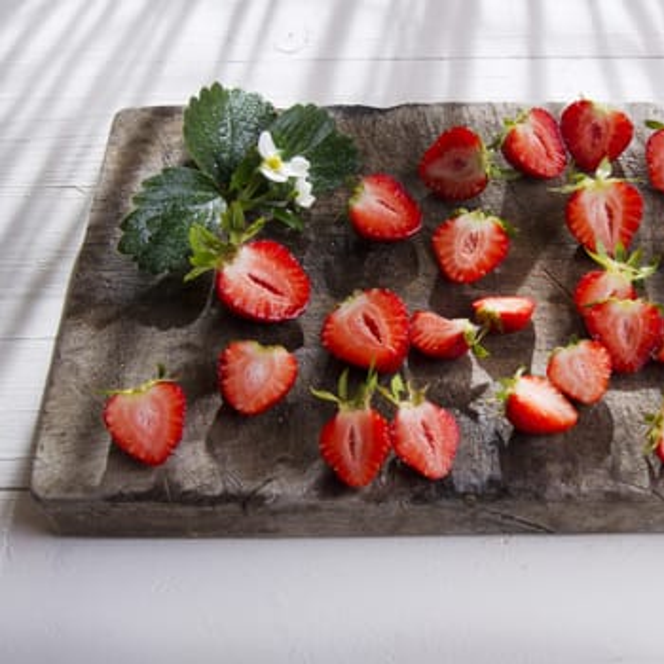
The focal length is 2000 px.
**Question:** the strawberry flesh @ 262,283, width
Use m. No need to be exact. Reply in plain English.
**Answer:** The width of the strawberry flesh @ 262,283 is 0.03 m.

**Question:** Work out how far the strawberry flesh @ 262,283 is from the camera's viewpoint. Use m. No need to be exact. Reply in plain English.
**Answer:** The strawberry flesh @ 262,283 sits 0.78 m from the camera.

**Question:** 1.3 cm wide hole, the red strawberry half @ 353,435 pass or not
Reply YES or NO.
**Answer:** NO

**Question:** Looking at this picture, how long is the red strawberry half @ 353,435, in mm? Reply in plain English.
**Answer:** The estimated length of the red strawberry half @ 353,435 is 42 mm.

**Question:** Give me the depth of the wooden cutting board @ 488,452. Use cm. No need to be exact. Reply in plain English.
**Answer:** In camera coordinates, the wooden cutting board @ 488,452 has a depth of 75 cm.

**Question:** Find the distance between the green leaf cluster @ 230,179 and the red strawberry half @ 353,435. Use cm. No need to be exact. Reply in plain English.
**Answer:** Measured point to point, the green leaf cluster @ 230,179 and the red strawberry half @ 353,435 are 14 cm apart.

